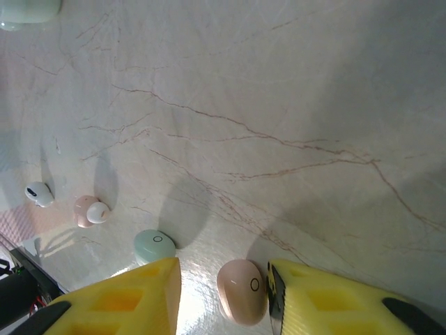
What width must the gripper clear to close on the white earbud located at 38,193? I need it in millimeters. 16
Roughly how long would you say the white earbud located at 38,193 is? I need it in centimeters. 2.3
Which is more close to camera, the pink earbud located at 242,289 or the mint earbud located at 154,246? pink earbud
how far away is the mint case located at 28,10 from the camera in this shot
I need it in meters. 0.119
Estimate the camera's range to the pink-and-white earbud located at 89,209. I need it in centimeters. 15.6
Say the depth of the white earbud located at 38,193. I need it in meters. 0.220
